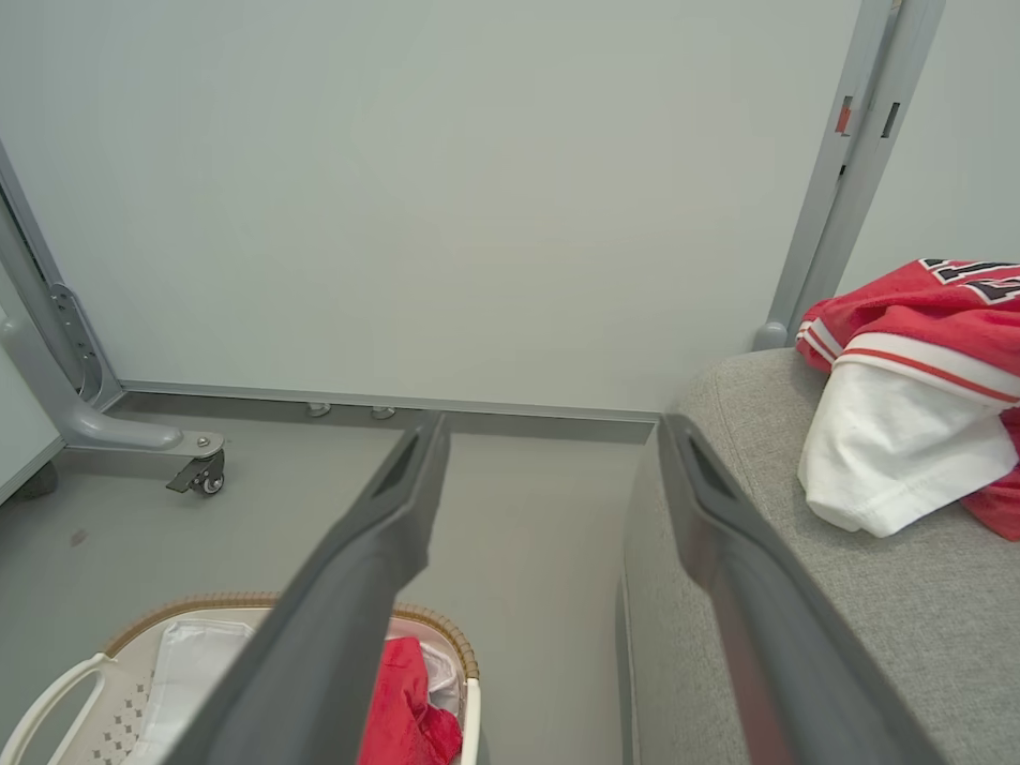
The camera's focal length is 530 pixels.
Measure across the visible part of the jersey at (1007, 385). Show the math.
Physical size ≈ 13.9 cm
Endpoints: (1005, 537), (1010, 263)
Size in pixels = √((1010 − 1005)² + (537 − 263)²) = 274 px
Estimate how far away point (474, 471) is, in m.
0.769
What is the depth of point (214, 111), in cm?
57.5
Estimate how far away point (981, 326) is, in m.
0.229
